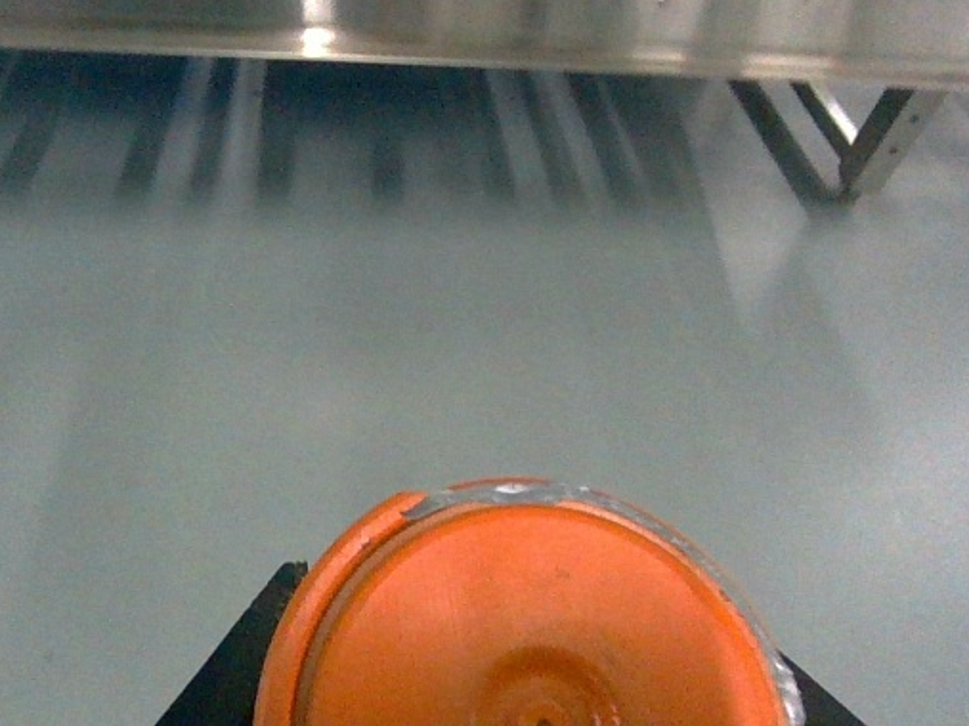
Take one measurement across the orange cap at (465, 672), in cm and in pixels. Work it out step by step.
Real span: about 4.6 cm
Edge pixels: (264, 672), (786, 672)
Span in pixels = 786 - 264 = 522 px
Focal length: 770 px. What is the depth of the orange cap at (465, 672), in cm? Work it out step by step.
Distance from the camera = focal length * real span / span in pixels = 770 * 4.6 / 522 = 6.8 cm
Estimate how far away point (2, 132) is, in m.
1.162
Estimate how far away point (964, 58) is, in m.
0.860
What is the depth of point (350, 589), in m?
0.069
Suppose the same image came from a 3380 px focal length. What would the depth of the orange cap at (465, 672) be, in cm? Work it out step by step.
Distance from the camera = focal length * real span / span in pixels = 3380 * 4.6 / 522 = 29.8 cm
